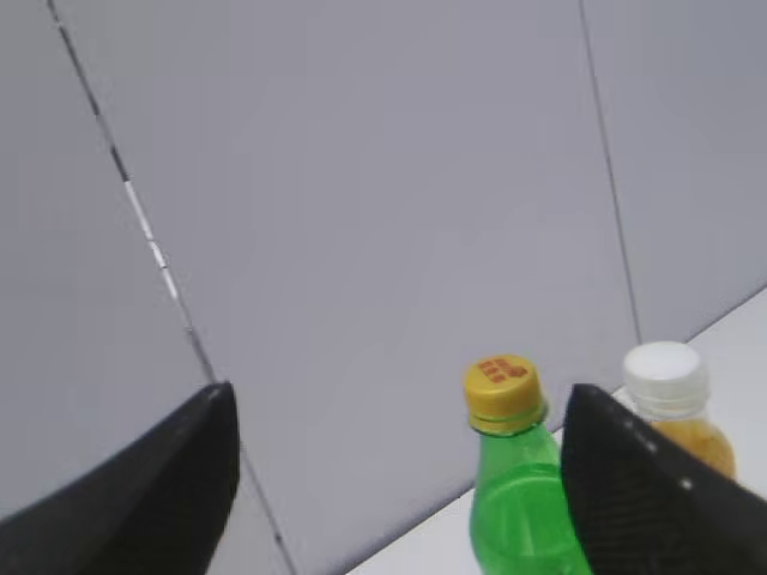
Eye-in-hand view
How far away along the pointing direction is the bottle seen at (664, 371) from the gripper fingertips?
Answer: about 0.186 meters
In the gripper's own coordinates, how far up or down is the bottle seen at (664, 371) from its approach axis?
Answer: 0.094 meters down
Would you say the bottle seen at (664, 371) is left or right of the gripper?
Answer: right
